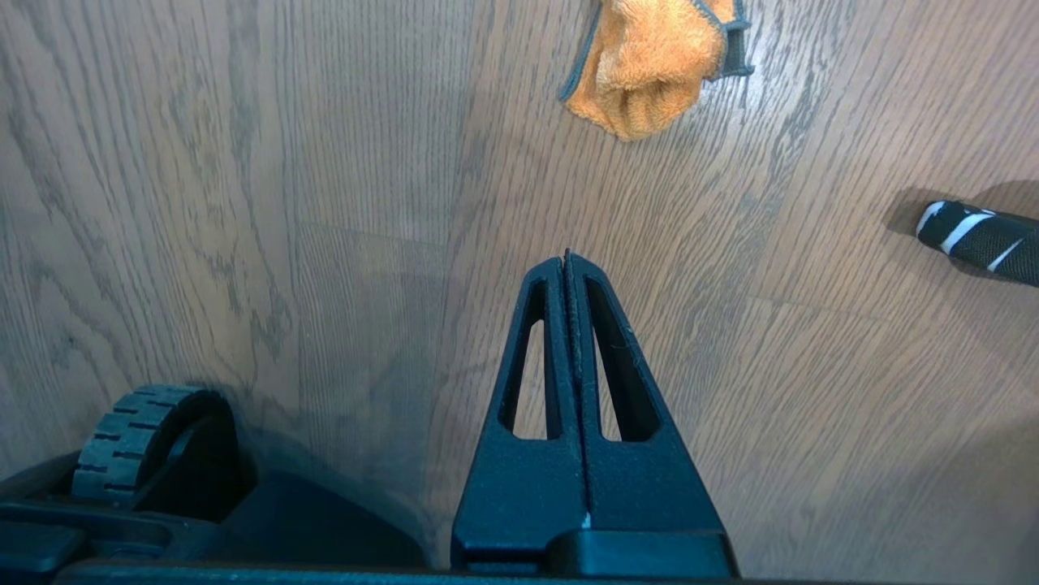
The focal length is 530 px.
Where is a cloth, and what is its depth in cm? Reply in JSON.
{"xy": [661, 43], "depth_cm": 26.2}
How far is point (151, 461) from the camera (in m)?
0.41
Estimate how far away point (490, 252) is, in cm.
42.7
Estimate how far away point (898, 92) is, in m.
0.35
